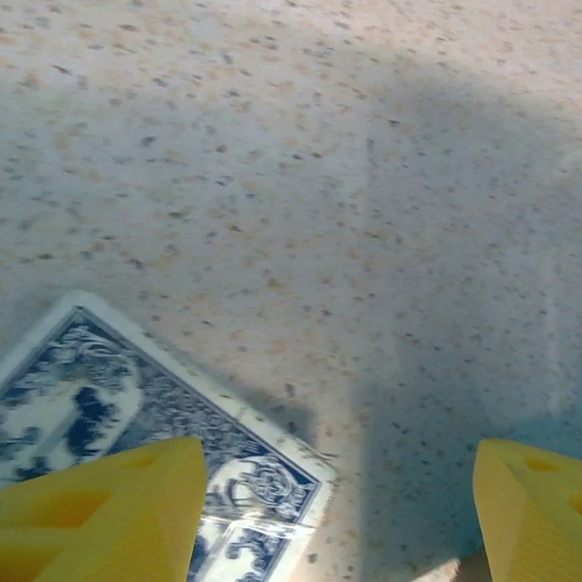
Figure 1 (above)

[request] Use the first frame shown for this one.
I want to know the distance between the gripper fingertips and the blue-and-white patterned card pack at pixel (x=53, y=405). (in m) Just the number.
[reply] 0.067
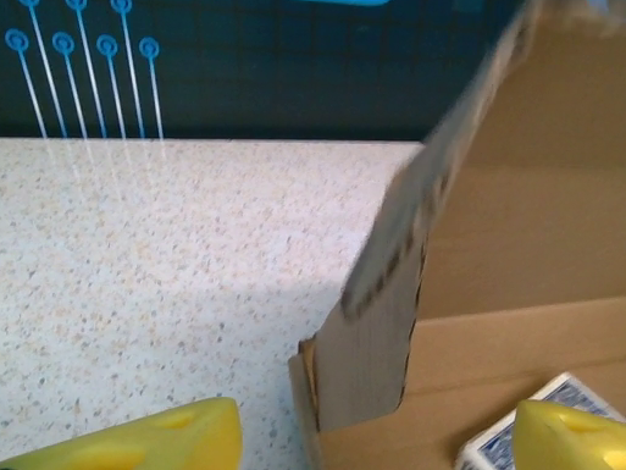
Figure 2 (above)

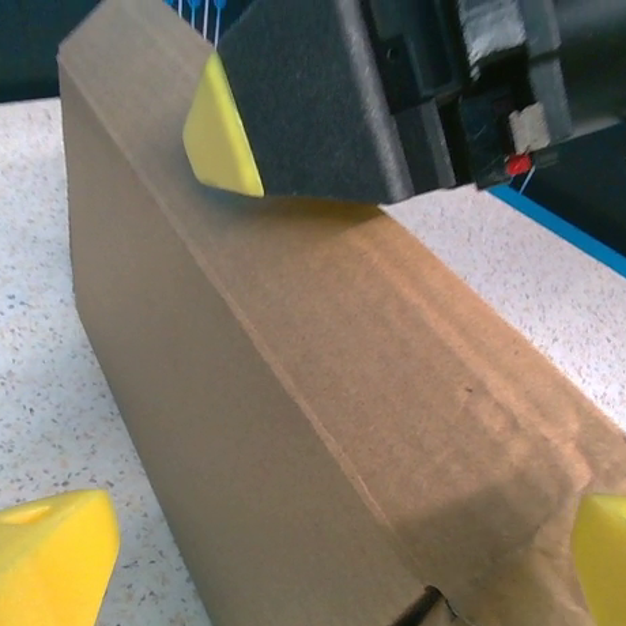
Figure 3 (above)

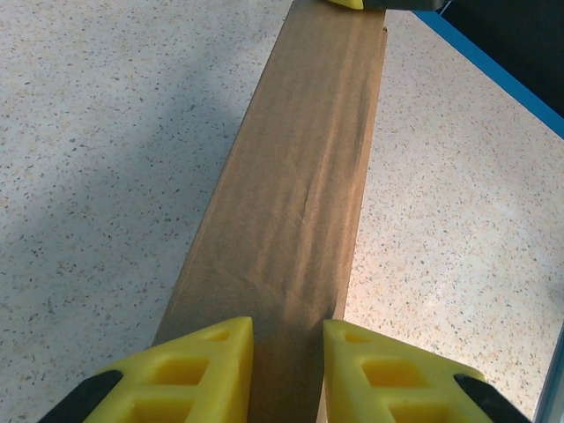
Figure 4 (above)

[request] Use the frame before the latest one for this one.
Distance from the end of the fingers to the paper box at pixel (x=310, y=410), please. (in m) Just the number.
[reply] 0.037
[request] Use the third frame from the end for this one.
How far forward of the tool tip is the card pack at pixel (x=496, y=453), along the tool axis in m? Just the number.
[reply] 0.098
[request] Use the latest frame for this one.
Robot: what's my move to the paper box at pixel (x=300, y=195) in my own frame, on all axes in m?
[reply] right: 0.004, up: 0.021 and forward: 0.048
